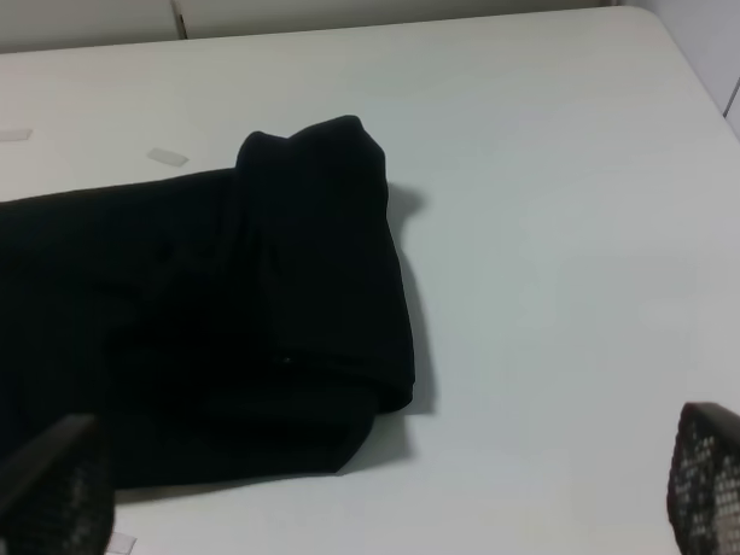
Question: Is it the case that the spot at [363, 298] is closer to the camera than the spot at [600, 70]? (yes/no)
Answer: yes

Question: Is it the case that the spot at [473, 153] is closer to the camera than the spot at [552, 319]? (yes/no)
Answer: no

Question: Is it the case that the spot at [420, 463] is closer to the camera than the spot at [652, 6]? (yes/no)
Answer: yes

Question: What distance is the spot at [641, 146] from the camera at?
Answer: 566 millimetres

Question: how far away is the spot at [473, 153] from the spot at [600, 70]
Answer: 158 millimetres

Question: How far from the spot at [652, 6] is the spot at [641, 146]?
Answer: 211 millimetres

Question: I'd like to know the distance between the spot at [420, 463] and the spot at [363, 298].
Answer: 100 millimetres

